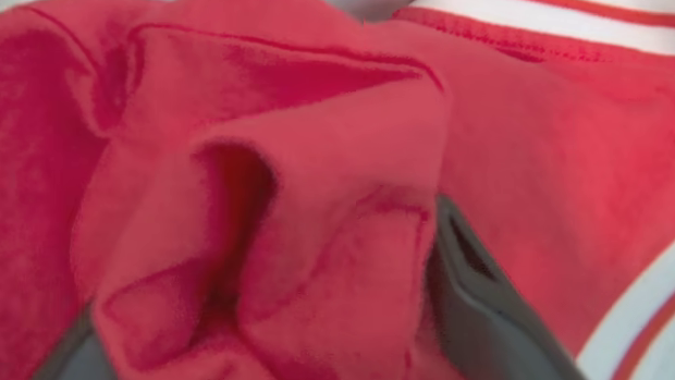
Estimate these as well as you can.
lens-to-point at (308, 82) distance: 3.6 inches
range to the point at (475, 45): 4.6 inches
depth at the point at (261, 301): 3.2 inches
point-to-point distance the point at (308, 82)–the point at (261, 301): 1.5 inches
